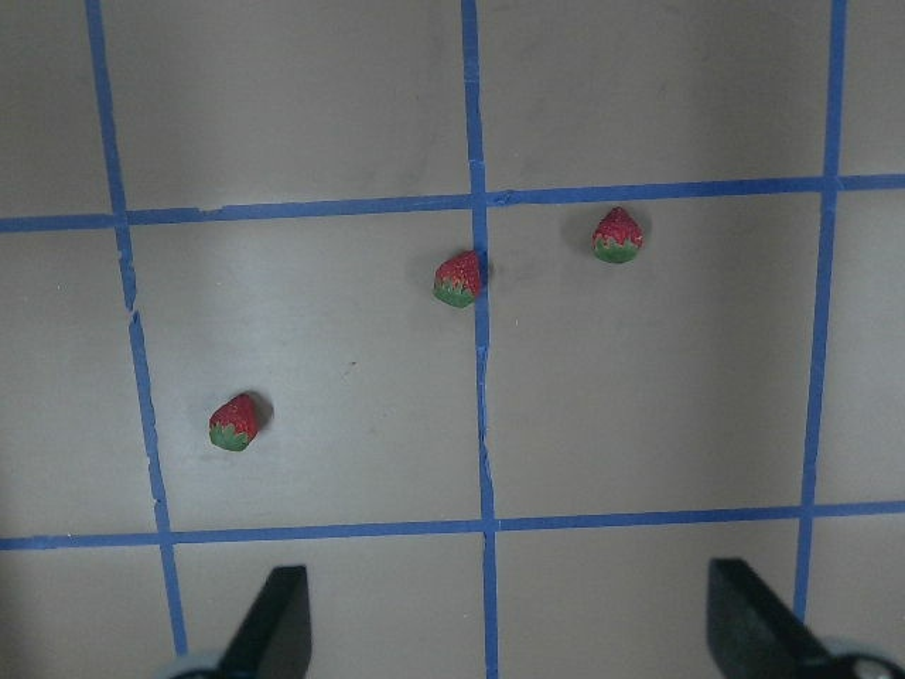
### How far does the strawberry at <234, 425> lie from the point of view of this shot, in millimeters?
~445 millimeters

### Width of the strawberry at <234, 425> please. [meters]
~0.030 meters

